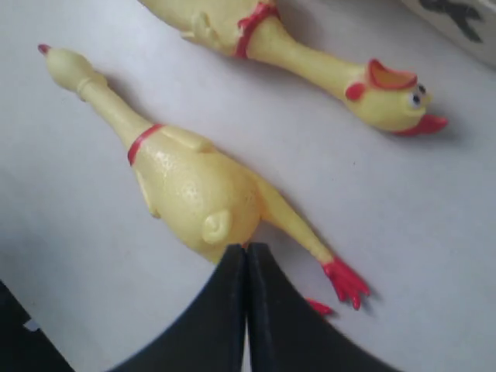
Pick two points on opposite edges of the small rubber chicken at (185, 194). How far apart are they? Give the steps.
True size ≈ 6.9 cm
Opposite edges: (166, 222), (217, 150)
Size in the image = √((217 - 166)² + (222 - 150)²) = 88 px
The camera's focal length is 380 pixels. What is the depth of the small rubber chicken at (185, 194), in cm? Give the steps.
Distance from the camera = focal length × true size / size in the image = 380 × 6.9 / 88 = 29.8 cm
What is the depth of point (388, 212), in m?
0.309
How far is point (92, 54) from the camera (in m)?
0.407
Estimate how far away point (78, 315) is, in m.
0.396
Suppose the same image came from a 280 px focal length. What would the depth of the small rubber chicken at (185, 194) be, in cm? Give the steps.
Distance from the camera = focal length × true size / size in the image = 280 × 6.9 / 88 = 22.0 cm
